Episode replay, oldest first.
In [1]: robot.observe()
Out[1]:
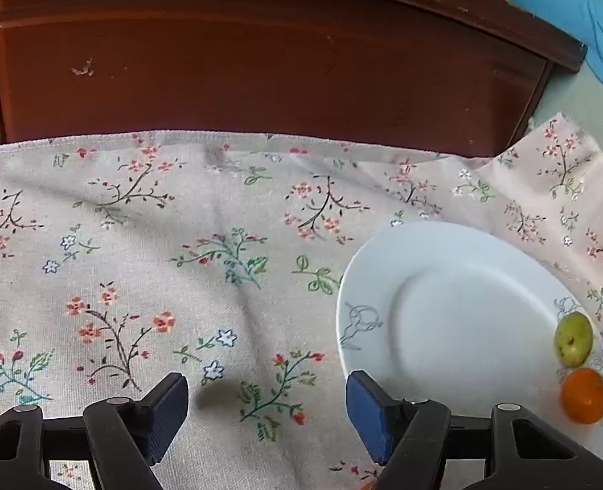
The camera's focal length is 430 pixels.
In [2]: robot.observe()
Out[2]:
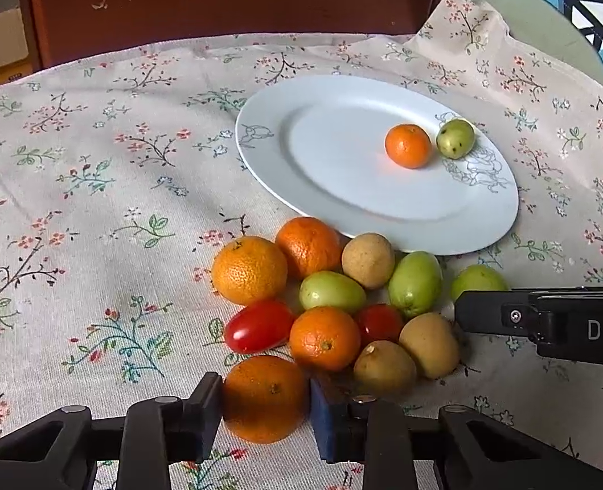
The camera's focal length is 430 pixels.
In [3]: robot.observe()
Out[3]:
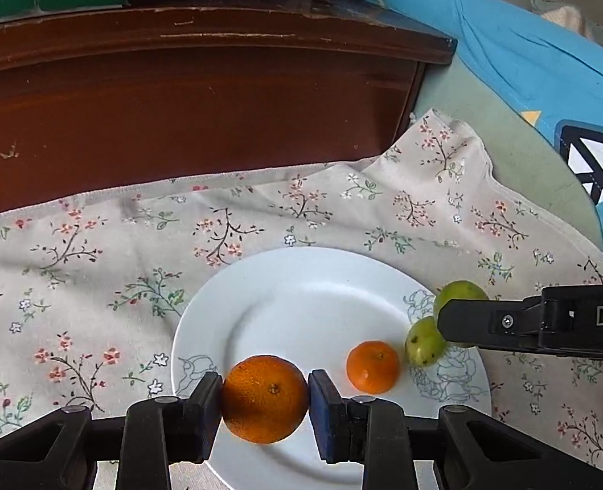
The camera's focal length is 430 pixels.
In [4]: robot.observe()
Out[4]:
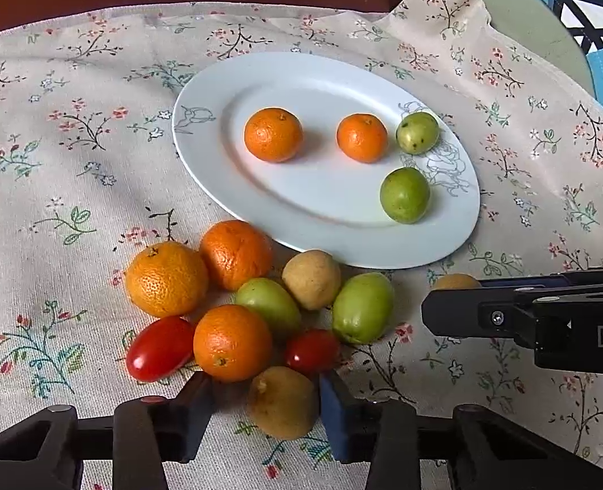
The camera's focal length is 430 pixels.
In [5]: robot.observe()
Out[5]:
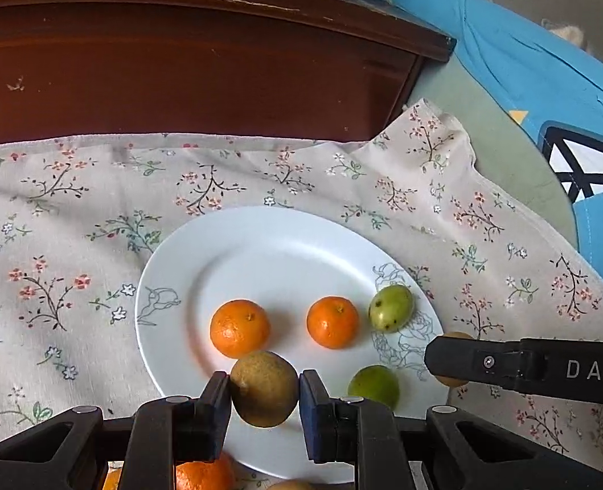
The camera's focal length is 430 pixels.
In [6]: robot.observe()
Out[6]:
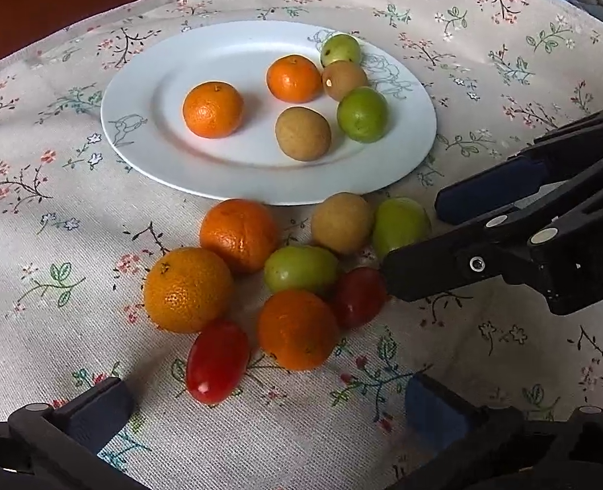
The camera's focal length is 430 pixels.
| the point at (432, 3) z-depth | 13.4 in |
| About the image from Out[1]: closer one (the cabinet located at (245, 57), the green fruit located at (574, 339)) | the green fruit |
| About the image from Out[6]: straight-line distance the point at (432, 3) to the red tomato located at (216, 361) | 14.5 in |
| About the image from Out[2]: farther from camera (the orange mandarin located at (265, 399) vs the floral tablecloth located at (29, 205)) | the floral tablecloth |
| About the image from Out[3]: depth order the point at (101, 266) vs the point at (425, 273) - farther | the point at (425, 273) |
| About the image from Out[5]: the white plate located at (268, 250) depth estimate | 11.8 in |
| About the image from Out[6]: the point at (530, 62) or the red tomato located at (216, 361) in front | the red tomato located at (216, 361) |
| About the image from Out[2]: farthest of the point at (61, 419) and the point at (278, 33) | the point at (278, 33) |
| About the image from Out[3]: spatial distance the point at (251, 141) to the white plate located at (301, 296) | 5.9 in |
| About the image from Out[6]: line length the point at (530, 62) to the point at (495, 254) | 11.8 in |
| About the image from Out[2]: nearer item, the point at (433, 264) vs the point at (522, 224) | the point at (433, 264) |
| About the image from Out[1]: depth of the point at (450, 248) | 10.5 in |
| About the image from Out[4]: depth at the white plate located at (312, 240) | 8.1 in |
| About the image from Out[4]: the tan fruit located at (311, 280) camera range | 7.1 in |
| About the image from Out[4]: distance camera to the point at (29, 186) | 7.8 in |
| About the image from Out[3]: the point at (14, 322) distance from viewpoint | 8.9 in |
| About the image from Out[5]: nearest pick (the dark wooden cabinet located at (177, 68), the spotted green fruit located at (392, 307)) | the spotted green fruit |
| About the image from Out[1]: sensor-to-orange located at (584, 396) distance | 7.5 in |
